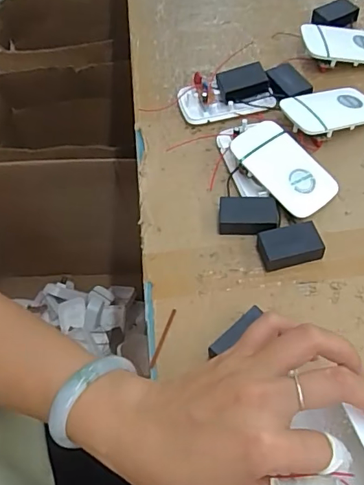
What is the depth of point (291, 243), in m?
0.382
